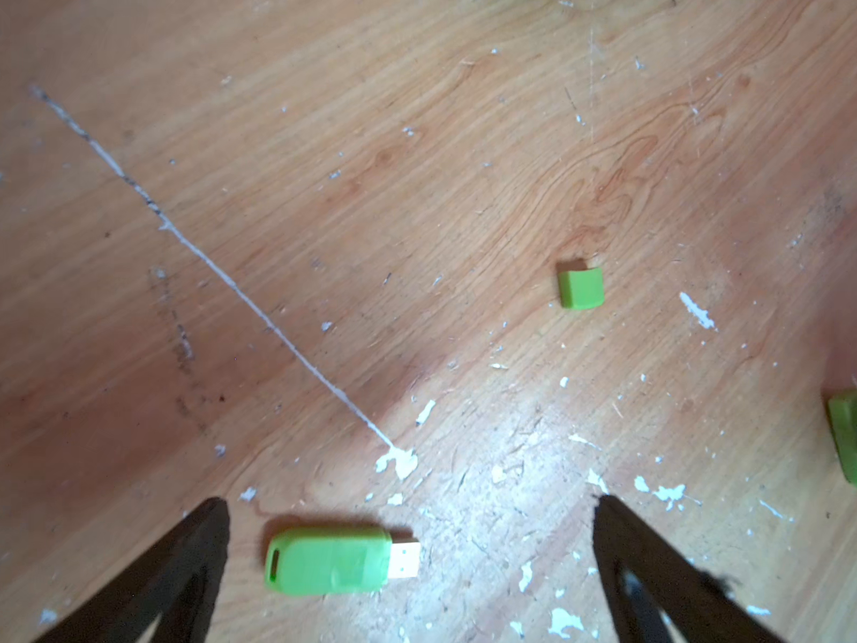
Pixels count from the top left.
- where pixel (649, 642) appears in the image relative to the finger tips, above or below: Below.
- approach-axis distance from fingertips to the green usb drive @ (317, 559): 1.4 cm.
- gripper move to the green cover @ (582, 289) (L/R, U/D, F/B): Right 7.7 cm, up 2.3 cm, forward 8.6 cm.
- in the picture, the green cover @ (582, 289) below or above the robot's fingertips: Above.
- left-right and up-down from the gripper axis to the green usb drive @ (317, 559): Left 3.3 cm, down 4.2 cm.
